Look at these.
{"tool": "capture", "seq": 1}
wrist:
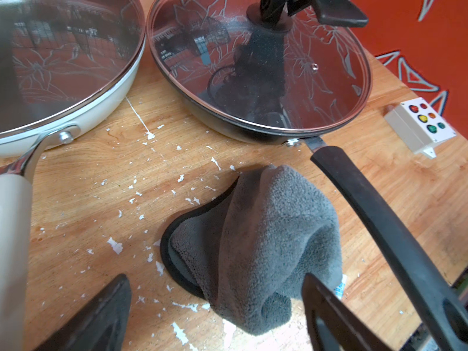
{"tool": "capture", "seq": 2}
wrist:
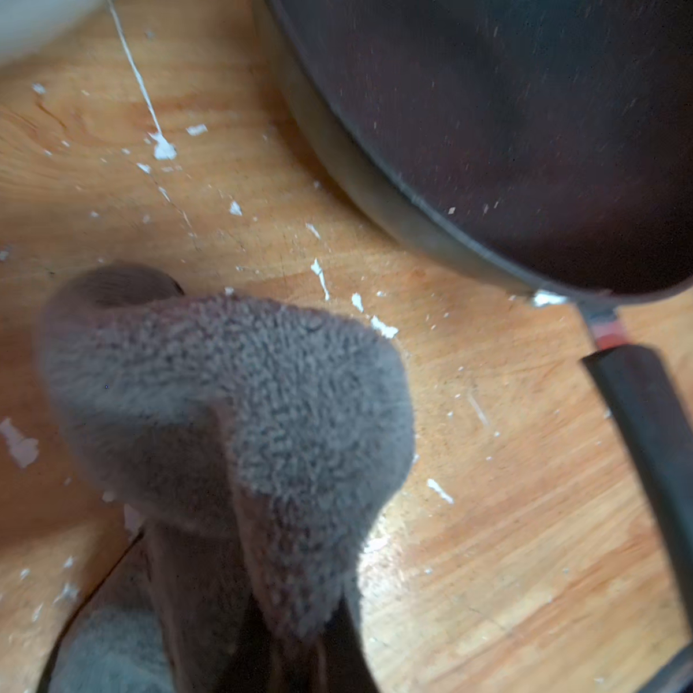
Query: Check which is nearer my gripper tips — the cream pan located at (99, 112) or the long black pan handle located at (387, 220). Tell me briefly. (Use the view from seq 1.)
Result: The answer is the long black pan handle.
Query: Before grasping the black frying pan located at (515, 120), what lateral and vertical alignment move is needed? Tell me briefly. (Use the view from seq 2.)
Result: Shift it 15.8 cm to the right and 9.1 cm up.
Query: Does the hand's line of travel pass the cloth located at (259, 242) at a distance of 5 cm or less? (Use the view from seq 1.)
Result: Yes
